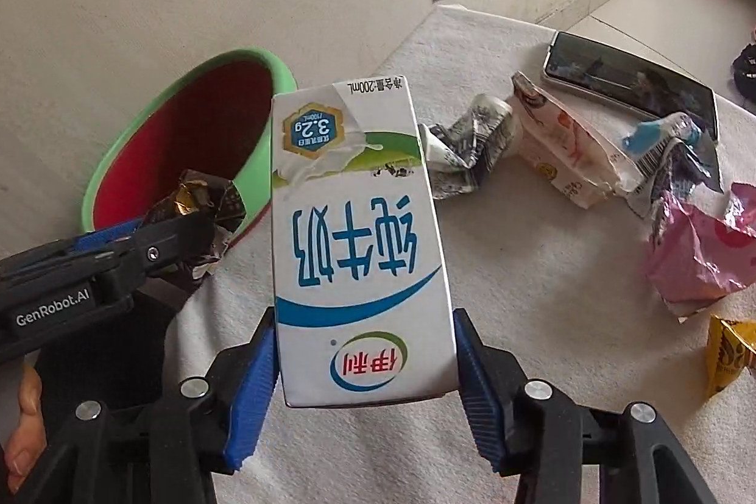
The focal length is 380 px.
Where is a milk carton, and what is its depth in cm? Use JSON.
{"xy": [365, 330], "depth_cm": 10.1}
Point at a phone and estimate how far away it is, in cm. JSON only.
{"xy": [585, 66], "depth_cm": 24.5}
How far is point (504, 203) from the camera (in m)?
0.223
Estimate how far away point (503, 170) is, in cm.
23.3
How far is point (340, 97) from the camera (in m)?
0.129
